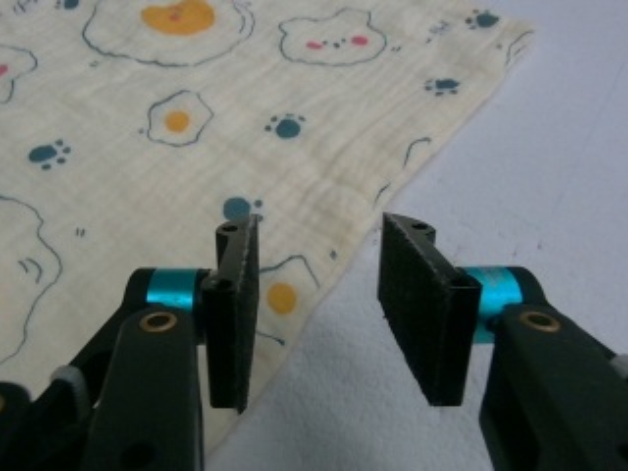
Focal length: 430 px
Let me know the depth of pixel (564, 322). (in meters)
Around 0.070 meters.
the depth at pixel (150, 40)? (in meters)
Close to 0.209 meters.
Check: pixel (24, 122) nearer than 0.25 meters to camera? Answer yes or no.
yes
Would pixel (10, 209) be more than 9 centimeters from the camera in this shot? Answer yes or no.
yes
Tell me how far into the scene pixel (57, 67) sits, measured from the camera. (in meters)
It's about 0.193 meters away.
